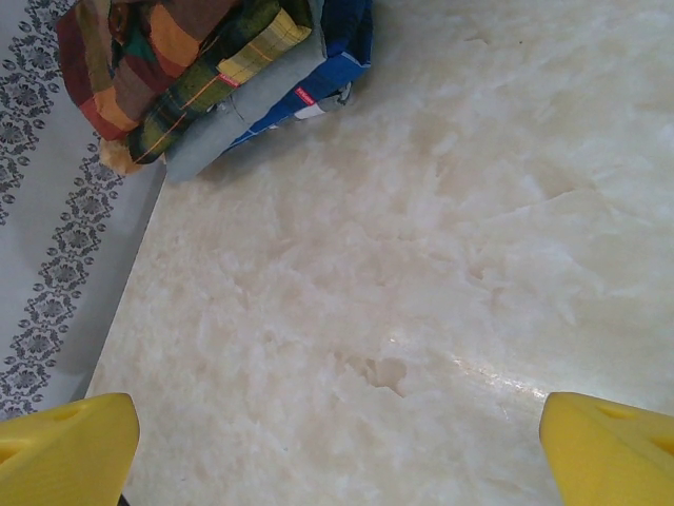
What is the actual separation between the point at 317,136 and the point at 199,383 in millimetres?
321

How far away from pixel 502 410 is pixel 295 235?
0.882 ft

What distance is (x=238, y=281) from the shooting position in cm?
49.5

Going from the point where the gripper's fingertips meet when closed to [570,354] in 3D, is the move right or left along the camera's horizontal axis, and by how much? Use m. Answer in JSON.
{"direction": "right", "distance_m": 0.149}

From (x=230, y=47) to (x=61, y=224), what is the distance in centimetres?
46.5

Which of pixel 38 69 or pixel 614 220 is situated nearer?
pixel 614 220

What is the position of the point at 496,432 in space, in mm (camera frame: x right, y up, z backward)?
(108, -118, -278)

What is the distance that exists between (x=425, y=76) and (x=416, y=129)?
57mm

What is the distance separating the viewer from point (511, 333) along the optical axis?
290 mm

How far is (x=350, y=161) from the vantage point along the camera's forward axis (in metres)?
0.434

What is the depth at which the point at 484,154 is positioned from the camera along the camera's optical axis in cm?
34.0

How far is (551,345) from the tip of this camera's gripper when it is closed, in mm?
229

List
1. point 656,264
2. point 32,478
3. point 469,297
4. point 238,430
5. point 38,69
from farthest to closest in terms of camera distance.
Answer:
point 38,69 → point 238,430 → point 469,297 → point 656,264 → point 32,478

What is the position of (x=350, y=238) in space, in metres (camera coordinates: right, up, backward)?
(0.013, 0.018, -0.406)

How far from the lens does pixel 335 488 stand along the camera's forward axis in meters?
0.342

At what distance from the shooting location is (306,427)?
0.376m

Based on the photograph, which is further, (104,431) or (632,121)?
(632,121)

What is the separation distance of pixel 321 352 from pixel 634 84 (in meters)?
0.321

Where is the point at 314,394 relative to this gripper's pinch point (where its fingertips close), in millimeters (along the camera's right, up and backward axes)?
(-22, -91, -288)

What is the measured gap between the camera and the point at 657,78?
0.275m

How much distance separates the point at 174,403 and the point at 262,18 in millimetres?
437

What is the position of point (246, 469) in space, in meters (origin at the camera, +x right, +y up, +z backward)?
(-0.089, -0.209, -0.407)

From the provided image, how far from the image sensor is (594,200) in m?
0.280

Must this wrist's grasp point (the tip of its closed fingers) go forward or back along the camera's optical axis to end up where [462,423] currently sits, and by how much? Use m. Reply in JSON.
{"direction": "forward", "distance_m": 0.201}

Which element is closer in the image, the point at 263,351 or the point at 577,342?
the point at 577,342

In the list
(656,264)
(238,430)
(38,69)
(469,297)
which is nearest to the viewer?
(656,264)

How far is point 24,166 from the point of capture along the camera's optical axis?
2.000 ft
